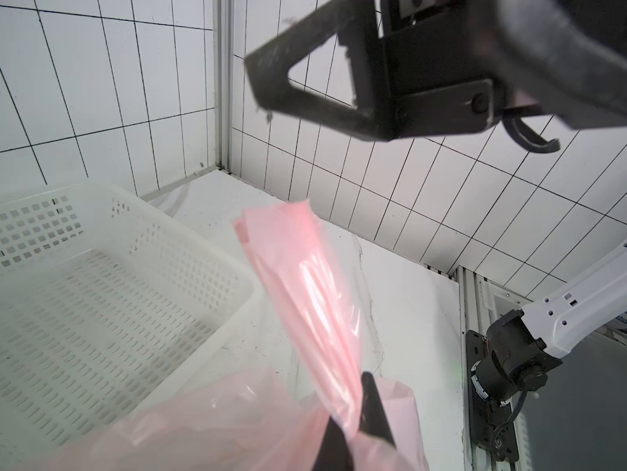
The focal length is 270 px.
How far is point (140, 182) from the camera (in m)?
0.564
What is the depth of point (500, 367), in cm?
41.3
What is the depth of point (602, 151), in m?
0.502
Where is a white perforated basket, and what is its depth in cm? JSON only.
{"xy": [90, 290], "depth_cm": 38.2}
